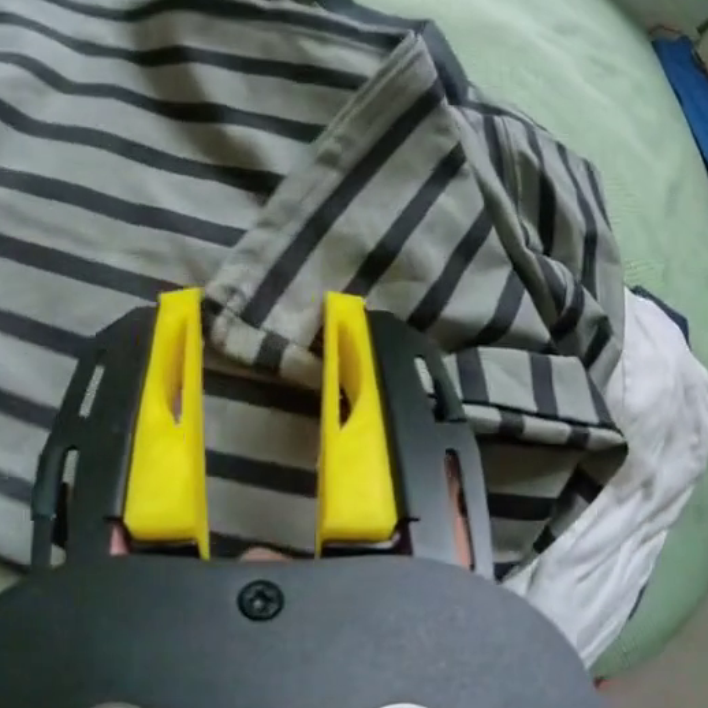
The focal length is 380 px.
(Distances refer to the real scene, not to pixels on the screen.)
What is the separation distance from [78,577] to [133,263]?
14.0 centimetres

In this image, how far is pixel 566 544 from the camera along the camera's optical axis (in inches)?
8.44

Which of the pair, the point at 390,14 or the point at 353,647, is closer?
the point at 353,647

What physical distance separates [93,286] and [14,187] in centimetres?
7.4

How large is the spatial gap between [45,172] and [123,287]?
7.8cm

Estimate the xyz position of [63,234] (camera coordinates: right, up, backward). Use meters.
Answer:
(-0.134, 0.054, -0.137)

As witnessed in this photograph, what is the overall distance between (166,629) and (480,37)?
1.485 feet

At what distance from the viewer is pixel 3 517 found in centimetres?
11.5

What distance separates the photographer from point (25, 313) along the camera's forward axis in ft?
0.423

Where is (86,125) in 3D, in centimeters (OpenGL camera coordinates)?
(-13.4, 11.8, -14.1)

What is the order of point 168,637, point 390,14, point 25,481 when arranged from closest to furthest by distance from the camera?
point 168,637
point 25,481
point 390,14

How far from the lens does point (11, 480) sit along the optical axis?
12.0 centimetres

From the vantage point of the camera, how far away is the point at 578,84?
1.218ft

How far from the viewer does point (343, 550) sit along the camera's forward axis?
0.067 m

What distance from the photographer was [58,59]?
0.134 m

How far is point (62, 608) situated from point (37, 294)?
152mm

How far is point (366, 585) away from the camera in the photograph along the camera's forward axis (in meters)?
0.052

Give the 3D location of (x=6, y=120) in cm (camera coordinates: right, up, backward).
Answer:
(-18.3, 12.4, -12.3)

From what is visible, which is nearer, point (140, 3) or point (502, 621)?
point (502, 621)

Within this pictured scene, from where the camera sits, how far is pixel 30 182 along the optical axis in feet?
0.428

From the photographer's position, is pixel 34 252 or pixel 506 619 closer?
pixel 506 619

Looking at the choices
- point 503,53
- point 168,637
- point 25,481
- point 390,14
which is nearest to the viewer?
point 168,637

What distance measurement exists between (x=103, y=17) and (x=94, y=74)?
0.175ft
